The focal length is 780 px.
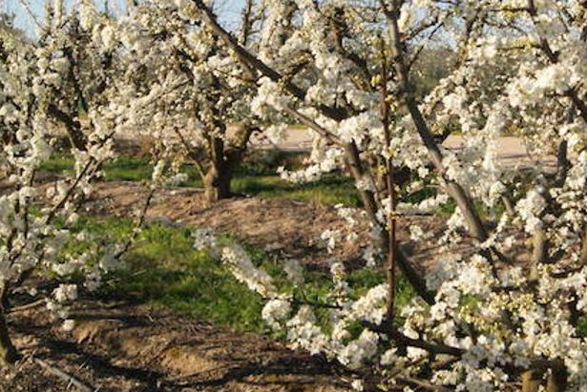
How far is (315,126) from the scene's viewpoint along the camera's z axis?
4001 millimetres

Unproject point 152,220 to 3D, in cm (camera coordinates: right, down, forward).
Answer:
(-210, 35, 1222)

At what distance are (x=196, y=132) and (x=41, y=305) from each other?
18.2ft

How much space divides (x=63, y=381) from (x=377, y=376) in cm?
288

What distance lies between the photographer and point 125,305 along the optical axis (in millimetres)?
9166

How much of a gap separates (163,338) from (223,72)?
458 cm

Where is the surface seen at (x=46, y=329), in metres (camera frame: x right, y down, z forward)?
(-2.60, 1.39, 8.89)

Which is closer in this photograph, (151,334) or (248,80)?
(248,80)

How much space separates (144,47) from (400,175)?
8.14 ft

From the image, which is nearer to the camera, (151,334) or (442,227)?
(151,334)

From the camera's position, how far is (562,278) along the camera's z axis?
12.9 ft

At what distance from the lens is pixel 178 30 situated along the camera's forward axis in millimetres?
4763

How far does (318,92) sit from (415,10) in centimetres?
77

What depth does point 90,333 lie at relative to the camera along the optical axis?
851 centimetres

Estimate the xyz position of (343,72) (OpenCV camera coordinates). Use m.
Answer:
(0.26, -0.65, 4.03)

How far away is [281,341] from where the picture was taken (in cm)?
799

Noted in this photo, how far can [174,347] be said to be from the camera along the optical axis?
26.3 feet

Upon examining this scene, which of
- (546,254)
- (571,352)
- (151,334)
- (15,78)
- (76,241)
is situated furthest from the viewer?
(76,241)

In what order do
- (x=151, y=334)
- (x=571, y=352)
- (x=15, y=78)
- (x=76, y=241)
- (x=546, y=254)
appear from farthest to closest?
(x=76, y=241)
(x=151, y=334)
(x=15, y=78)
(x=546, y=254)
(x=571, y=352)

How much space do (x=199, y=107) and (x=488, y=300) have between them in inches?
365

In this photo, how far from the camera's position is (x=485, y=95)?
19.0 ft

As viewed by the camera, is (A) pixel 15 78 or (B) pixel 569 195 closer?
(B) pixel 569 195

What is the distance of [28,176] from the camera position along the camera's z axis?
6630 mm
